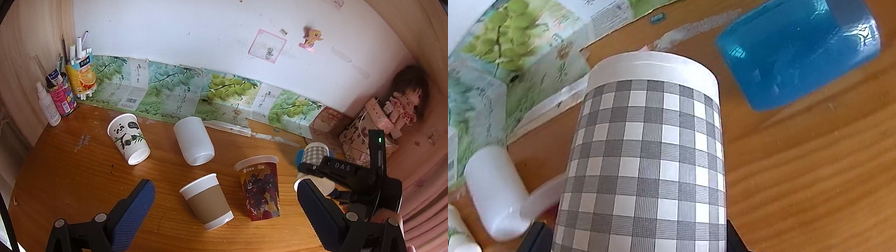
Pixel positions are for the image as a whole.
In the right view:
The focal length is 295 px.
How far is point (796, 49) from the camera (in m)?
0.147
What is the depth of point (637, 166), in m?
0.081
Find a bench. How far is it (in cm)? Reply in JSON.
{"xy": [867, 194], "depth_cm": 14.6}
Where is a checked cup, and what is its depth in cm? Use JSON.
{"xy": [643, 174], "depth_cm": 8.0}
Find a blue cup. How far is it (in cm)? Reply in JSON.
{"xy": [796, 45], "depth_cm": 14.6}
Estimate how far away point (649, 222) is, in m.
0.075
